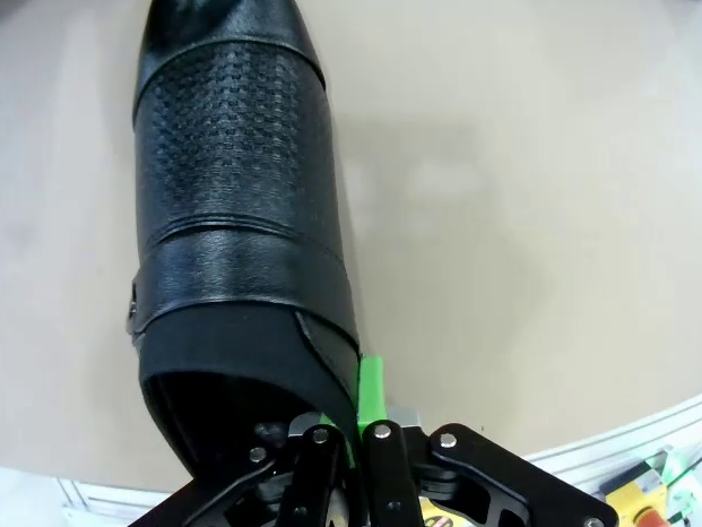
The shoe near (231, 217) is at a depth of 0.113 m.
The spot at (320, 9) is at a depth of 0.166 m.
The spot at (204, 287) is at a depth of 0.103 m.
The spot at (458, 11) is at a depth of 0.165 m.
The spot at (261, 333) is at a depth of 0.102 m.
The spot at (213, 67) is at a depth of 0.129 m.
